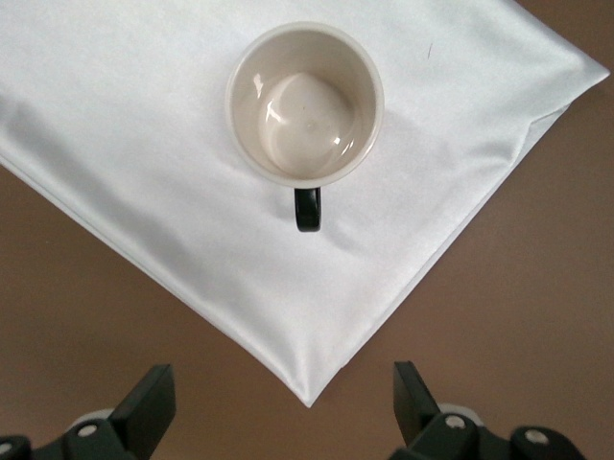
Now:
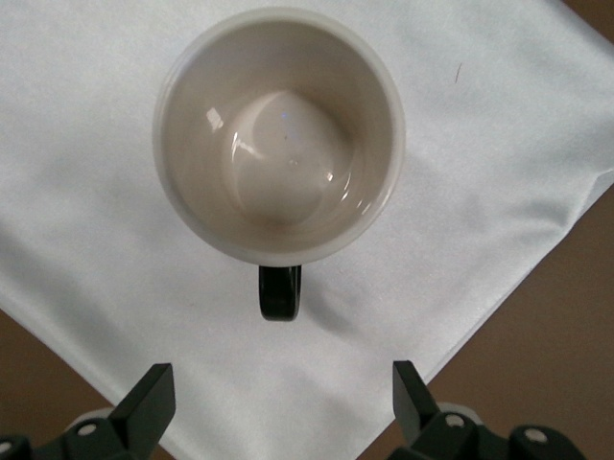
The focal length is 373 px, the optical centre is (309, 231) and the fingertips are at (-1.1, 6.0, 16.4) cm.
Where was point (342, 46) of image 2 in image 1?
[340, 43]
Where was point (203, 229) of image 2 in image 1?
[256, 169]
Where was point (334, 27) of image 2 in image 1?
[334, 32]
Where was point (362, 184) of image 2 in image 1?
[361, 139]
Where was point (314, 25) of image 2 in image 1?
[321, 31]
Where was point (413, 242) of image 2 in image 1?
[402, 180]
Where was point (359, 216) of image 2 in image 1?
[356, 155]
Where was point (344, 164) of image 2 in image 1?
[348, 125]
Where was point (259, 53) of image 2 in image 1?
[285, 48]
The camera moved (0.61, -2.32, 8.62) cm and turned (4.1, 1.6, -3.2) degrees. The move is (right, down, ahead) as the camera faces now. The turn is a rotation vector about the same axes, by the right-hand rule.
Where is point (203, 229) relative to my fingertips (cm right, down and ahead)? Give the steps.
In image 1: (256, 169)
Lens distortion: small
Corrected for the turn = (256, 169) rotated by (-4.1, -1.6, 3.2) degrees = (249, 193)
Shift in x = 249 - 203 = 46 px
Pixels from centre = 249 - 309 = -60 px
Depth = (focal length * move right - pixels from centre * move ahead) / shift = (373 * 0.61 - (-60) * 8.62) / 46 = (227.53 - (-517.2)) / 46 = 744.73 / 46 = 16.2 cm
Right of the camera = (x - centre x) * depth / focal length = (203 - 309) * 16.2 / 373 = -4.6 cm
Down from the camera = (y - centre y) * depth / focal length = (229 - 231) * 16.2 / 373 = -0.1 cm
From the fingertips = (right, down, depth) - fingertips = (-4.6, -0.1, 16.2) - (-1.1, 6.0, 16.4) = (-3.5, -6.1, -0.2) cm
If I closed now, would that point be between the fingertips? no
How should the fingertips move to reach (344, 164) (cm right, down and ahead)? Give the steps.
In image 1: (348, 125)
Lens distortion: small
Corrected for the turn = (348, 125) rotated by (-4.1, -1.6, 3.2) degrees = (342, 156)
Shift in y = 156 - 164 = -8 px, too small to triangulate
Depth by eye: about 21.7 cm
Right of the camera = (x - centre x) * depth / focal length = (344 - 309) * 21.7 / 373 = 2.0 cm
Down from the camera = (y - centre y) * depth / focal length = (164 - 231) * 21.7 / 373 = -3.9 cm
From the fingertips = (right, down, depth) - fingertips = (2.0, -3.9, 21.7) - (-1.1, 6.0, 16.4) = (3.1, -9.9, 5.3) cm
If I closed now, would that point be between the fingertips? no
